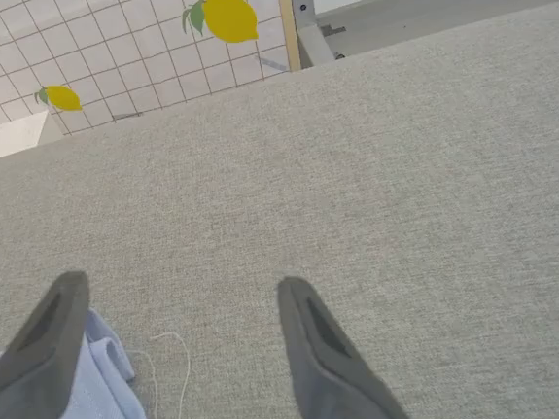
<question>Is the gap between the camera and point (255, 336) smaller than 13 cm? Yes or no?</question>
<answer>No.</answer>
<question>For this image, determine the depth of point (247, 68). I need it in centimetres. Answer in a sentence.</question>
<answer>The depth is 80.1 cm.</answer>
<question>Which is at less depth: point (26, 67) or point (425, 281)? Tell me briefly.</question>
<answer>Point (425, 281).</answer>
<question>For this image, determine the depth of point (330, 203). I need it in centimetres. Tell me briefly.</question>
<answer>Roughly 25.1 cm.</answer>
